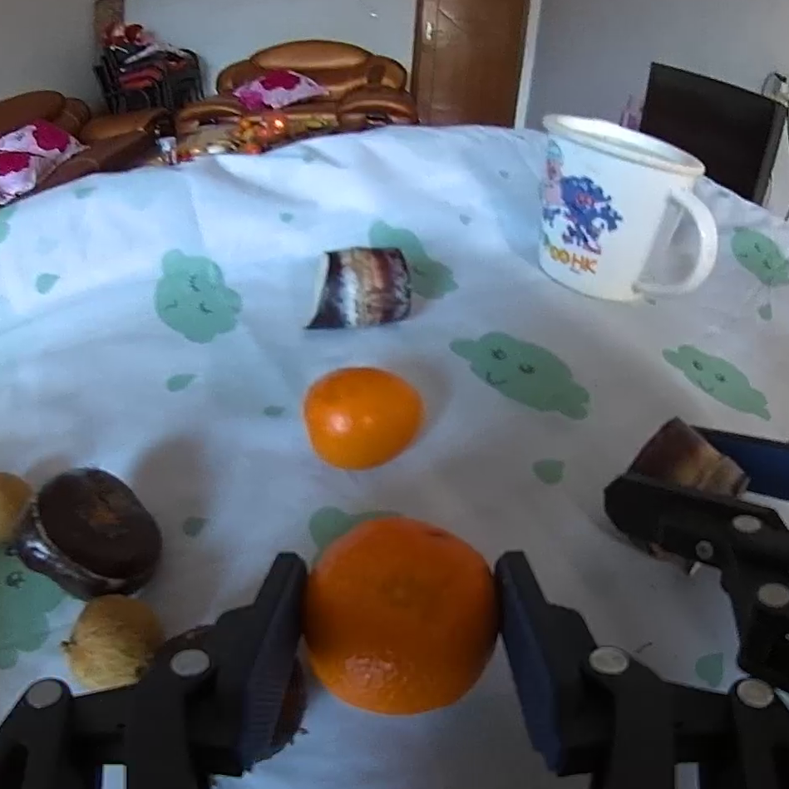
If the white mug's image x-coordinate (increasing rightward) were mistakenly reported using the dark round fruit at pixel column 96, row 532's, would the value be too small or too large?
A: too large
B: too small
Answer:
B
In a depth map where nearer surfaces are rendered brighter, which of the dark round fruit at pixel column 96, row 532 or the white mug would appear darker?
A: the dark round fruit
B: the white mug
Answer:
B
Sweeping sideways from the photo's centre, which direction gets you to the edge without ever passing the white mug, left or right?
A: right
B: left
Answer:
B
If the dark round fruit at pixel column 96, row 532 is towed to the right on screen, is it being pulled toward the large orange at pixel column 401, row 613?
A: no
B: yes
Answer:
B
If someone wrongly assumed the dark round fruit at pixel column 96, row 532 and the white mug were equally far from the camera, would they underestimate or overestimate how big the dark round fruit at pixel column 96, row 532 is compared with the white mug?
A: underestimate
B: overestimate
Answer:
B
